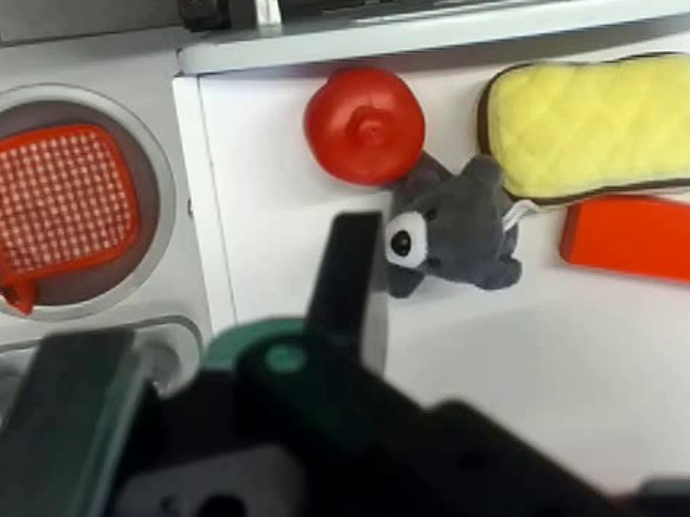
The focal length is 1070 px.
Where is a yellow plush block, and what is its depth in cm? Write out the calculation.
Pixel: (589, 126)
Edges: (596, 63), (606, 191)
Span in the image = sqrt((606 - 596)^2 + (191 - 63)^2) = 128 px
Physical span: about 4.4 cm
Distance = focal length * physical span / span in the image = 1070 * 4.4 / 128 = 36.8 cm
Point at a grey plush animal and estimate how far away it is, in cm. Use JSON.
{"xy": [453, 211], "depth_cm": 35.3}
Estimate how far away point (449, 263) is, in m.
0.352
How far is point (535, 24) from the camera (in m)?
0.350
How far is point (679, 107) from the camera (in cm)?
36.7
